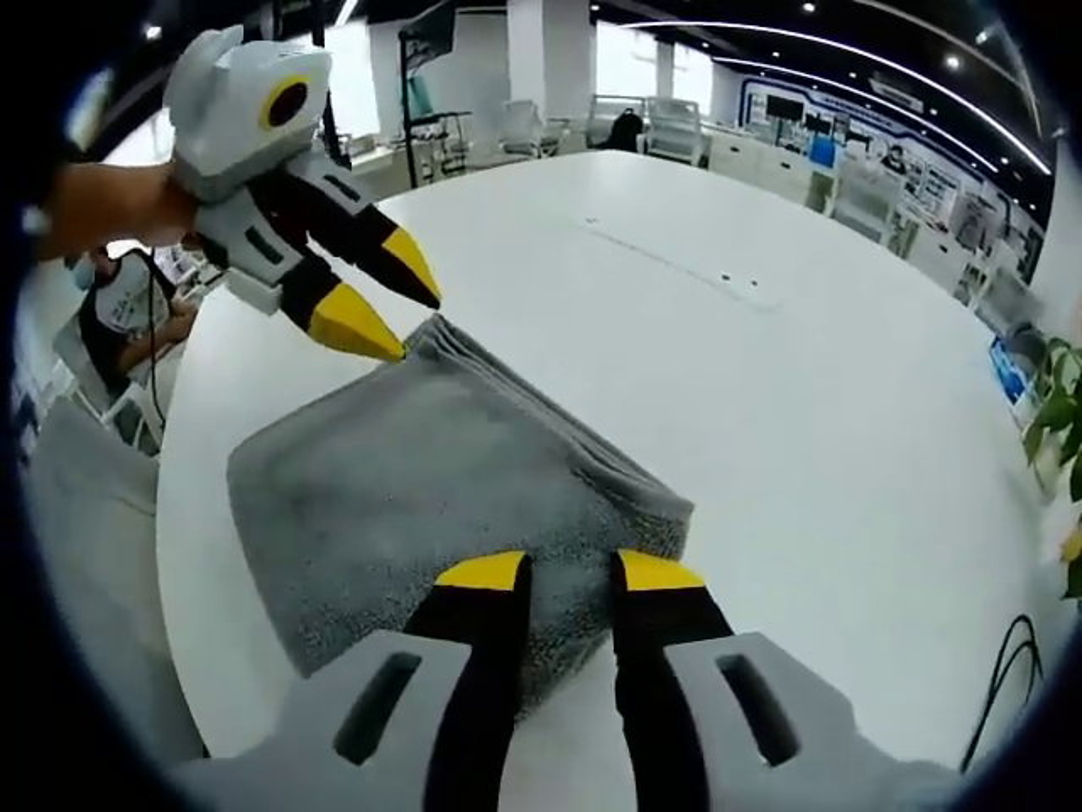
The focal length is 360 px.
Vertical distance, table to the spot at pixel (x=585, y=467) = 37 millimetres
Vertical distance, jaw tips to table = 35 millimetres
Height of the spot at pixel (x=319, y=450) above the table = 27 millimetres
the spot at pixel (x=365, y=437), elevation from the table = 28 millimetres
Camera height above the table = 166 millimetres
